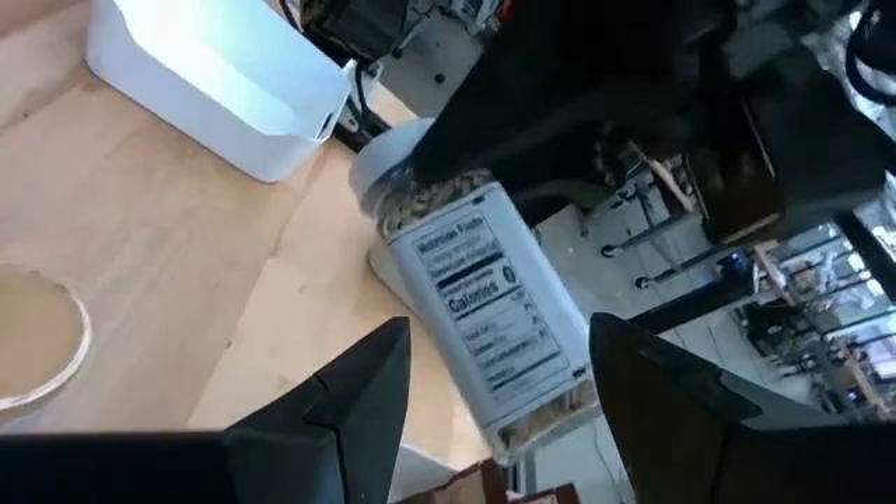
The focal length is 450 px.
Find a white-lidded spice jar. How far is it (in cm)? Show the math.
Position in the image: (501, 317)
Opposite edges: (400, 126), (563, 431)
Span in the image = sqrt((563 - 400)^2 + (431 - 126)^2) = 346 px
Real span: about 10.4 cm
Distance = focal length * real span / span in the image = 450 * 10.4 / 346 = 13.5 cm
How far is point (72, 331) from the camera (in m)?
0.180
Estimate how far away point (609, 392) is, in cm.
8.7
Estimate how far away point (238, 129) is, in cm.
38.2
